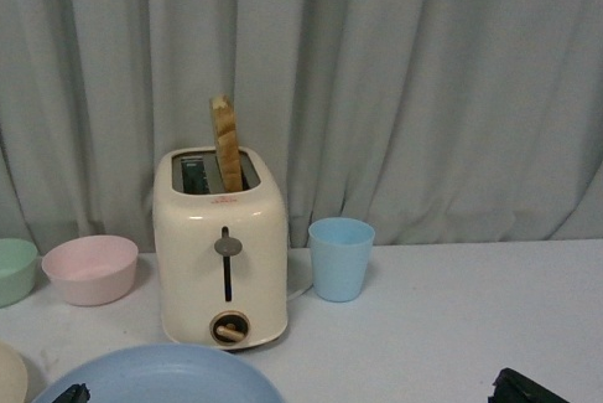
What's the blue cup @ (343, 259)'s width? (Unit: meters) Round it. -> 0.07 meters
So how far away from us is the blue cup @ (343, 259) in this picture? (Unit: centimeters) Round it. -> 56 centimeters
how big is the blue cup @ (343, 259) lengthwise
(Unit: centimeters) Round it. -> 10 centimeters
